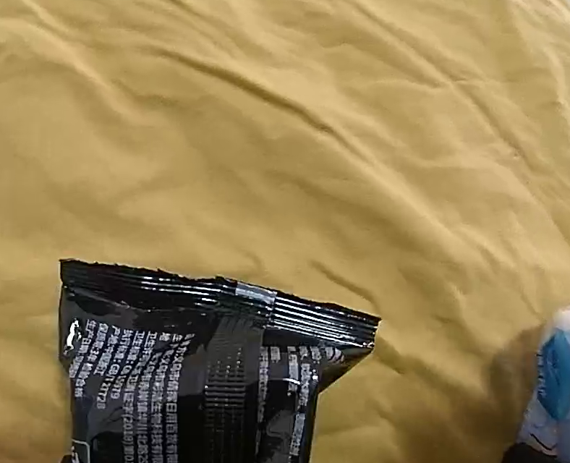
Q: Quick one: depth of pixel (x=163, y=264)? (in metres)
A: 0.111 m.
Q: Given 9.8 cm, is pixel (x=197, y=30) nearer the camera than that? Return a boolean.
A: False
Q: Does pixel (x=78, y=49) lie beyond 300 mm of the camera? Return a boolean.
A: False
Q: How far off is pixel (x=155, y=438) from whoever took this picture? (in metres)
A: 0.079 m.
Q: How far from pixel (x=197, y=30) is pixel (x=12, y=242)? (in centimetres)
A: 8.7 cm.
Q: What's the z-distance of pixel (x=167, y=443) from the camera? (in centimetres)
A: 7.9 cm.
